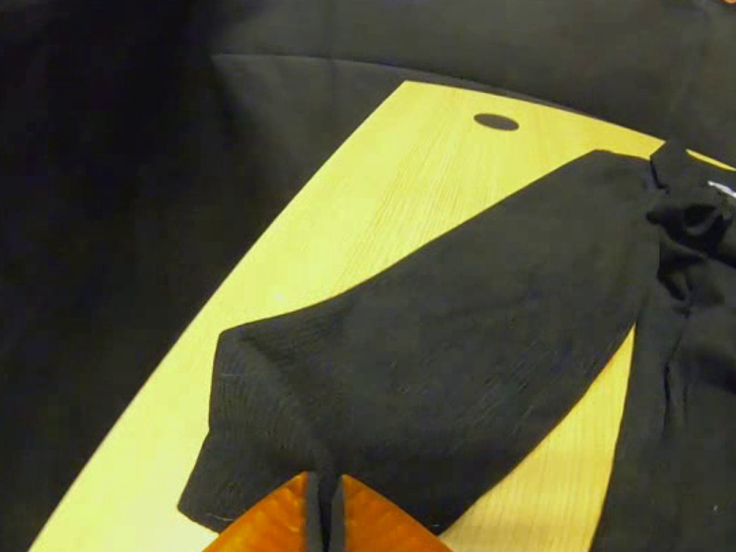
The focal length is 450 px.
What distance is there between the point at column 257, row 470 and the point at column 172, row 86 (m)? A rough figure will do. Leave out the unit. 0.67
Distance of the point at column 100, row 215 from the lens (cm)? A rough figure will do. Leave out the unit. 47
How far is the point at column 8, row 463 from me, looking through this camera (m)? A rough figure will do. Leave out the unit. 0.28
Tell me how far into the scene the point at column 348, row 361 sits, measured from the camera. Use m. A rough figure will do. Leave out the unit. 0.18
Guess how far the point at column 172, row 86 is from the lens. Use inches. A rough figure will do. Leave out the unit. 23
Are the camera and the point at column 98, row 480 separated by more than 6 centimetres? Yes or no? yes
